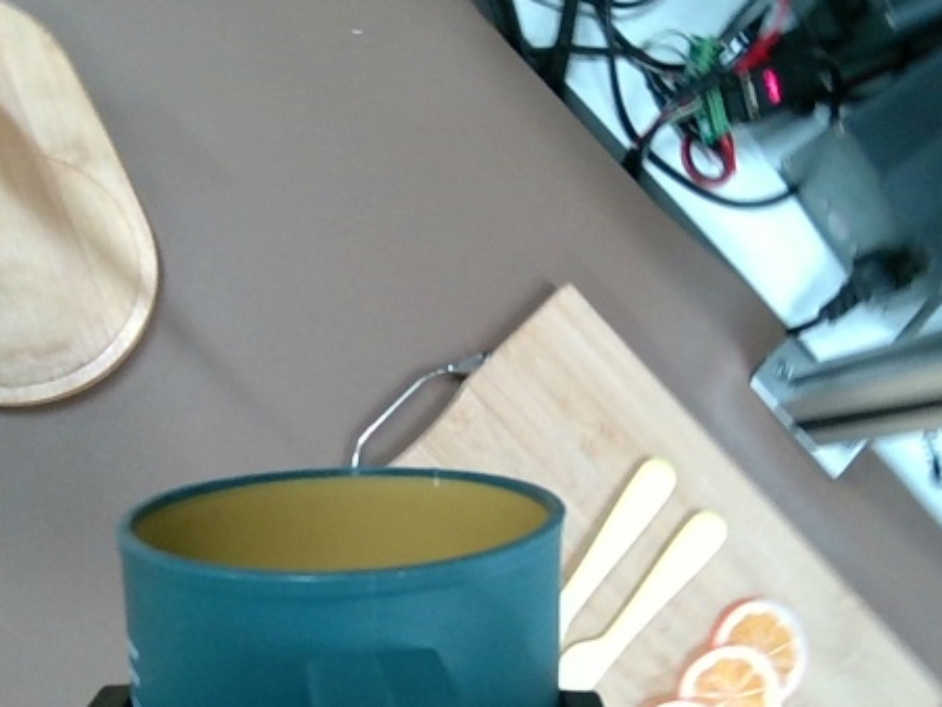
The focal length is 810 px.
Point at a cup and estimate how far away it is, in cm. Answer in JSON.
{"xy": [344, 693], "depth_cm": 10.3}
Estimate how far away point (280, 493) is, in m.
0.164
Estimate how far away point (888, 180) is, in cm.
45.8
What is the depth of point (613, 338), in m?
0.447
